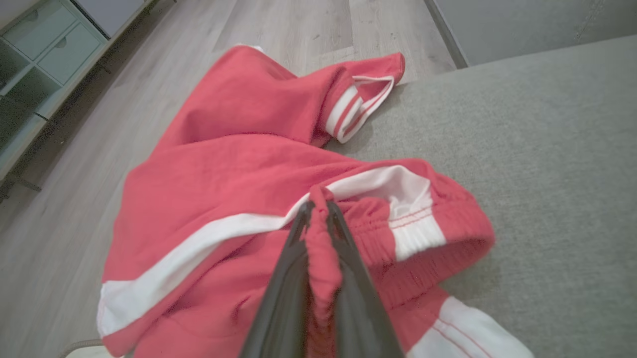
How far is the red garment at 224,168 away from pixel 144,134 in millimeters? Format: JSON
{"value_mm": 1156}
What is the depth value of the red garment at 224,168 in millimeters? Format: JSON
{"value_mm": 157}
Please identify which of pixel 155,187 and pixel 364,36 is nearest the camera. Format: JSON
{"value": "pixel 155,187"}
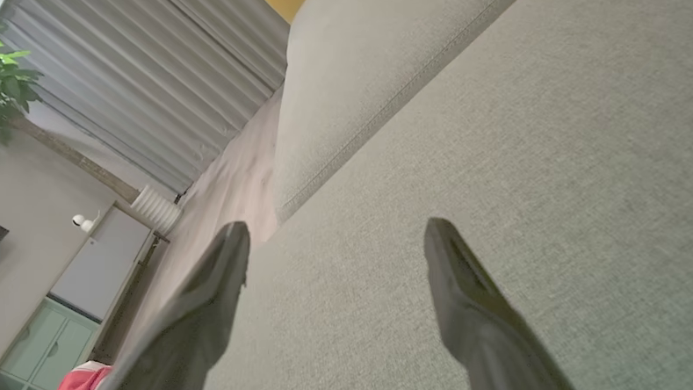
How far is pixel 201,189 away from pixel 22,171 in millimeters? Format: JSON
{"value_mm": 1282}
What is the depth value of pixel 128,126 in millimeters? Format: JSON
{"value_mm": 3939}
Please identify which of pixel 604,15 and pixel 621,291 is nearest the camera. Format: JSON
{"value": "pixel 621,291"}
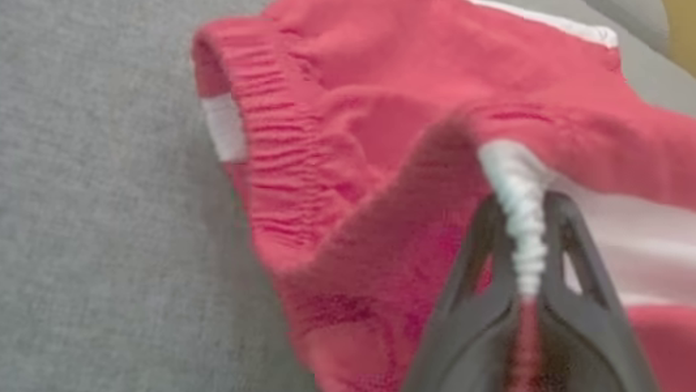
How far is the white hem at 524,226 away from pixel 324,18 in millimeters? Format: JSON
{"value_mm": 120}
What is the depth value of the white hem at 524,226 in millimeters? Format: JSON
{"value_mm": 86}
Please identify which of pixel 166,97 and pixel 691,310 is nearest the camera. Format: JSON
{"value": "pixel 691,310"}
